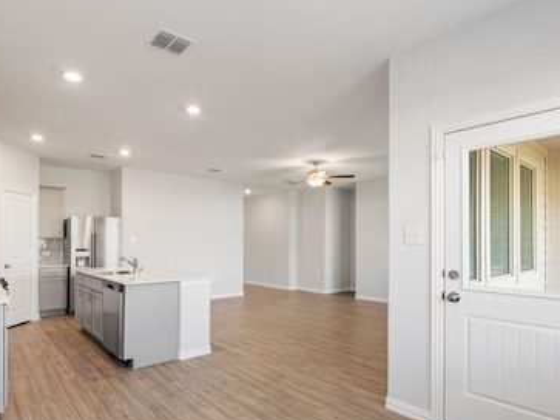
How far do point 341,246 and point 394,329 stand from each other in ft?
24.0

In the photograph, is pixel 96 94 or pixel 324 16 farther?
pixel 96 94

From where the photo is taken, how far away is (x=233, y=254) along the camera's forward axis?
28.2 ft

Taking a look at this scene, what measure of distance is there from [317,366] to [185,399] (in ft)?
5.06

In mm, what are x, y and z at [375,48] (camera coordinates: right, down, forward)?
(688, -1210, 3075)

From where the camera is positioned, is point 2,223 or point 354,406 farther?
point 2,223

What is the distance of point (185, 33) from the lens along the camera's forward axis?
271cm

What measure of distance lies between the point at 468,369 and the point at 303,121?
10.5ft

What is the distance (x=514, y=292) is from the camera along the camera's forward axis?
2450mm

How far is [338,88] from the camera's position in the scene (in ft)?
12.5

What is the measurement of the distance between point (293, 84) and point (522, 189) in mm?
2077

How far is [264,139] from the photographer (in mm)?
5383

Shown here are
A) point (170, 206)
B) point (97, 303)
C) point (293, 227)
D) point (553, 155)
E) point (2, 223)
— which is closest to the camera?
point (553, 155)

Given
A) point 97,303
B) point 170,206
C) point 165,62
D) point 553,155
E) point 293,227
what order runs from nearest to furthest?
point 553,155, point 165,62, point 97,303, point 170,206, point 293,227

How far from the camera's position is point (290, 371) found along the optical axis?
358 cm

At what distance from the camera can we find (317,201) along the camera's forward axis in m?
9.88

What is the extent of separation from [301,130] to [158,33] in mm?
2632

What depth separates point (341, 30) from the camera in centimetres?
282

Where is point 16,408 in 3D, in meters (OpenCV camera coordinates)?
(-2.09, 1.57, 2.37)

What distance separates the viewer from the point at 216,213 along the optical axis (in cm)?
832

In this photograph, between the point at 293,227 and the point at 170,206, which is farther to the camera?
the point at 293,227

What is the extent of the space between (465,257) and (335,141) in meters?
3.26

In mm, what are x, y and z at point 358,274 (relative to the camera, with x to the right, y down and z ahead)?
(1841, 1649, 9089)
